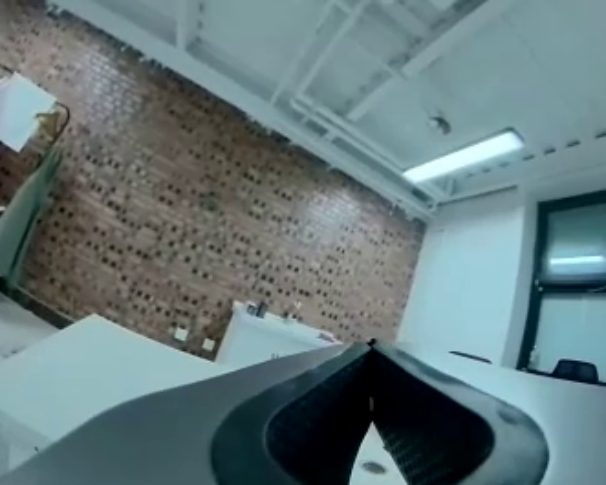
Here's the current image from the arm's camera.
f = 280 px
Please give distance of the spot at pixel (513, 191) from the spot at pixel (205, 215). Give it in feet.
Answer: about 9.5 ft
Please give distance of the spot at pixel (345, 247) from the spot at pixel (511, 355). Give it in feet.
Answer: about 6.0 ft
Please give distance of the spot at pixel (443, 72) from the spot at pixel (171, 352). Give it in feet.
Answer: about 7.5 ft
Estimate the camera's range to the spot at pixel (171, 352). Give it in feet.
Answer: about 2.7 ft
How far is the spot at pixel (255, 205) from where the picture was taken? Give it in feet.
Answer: about 8.4 ft
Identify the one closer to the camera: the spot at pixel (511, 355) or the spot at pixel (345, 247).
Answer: the spot at pixel (511, 355)
